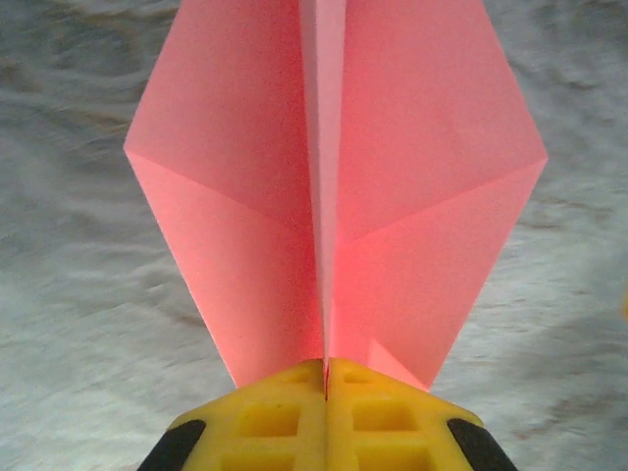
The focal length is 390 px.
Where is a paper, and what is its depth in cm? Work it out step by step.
Pixel: (306, 239)
Edges: (146, 194), (528, 194)
Apparent size = 528 − 146 = 382 px
Actual size ≈ 7.0 cm
Distance = focal length × actual size / apparent size = 390 × 7.0 / 382 = 7.1 cm
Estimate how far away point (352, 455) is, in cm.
5.4
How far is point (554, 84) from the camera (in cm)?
22.4
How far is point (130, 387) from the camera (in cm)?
14.2
